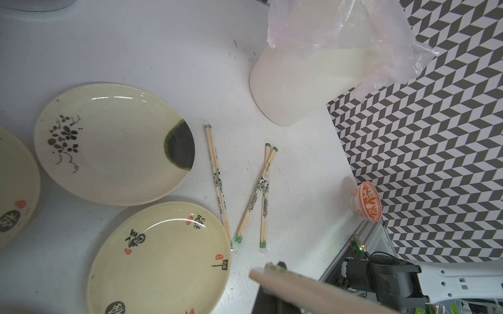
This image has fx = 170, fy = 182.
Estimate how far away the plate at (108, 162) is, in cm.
21.7
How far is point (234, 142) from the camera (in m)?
0.351
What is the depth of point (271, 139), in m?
0.413
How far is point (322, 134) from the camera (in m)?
0.561
